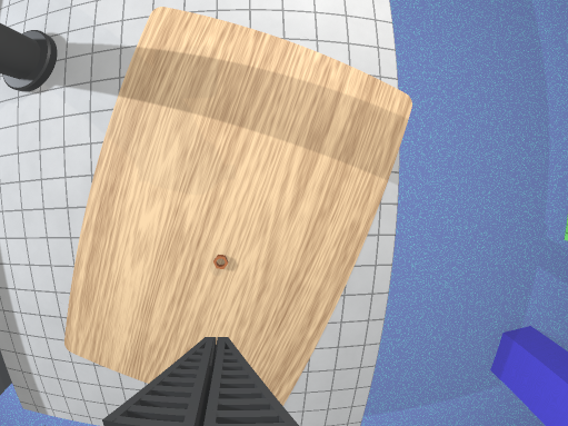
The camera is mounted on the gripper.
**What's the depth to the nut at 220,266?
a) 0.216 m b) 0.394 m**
b

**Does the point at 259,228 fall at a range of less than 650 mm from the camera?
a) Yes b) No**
a

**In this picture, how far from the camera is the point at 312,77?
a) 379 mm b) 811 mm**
a

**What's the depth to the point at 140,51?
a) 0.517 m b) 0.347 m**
b

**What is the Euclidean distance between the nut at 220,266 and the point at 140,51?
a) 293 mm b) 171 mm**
a

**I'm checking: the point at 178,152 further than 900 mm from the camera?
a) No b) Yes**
a

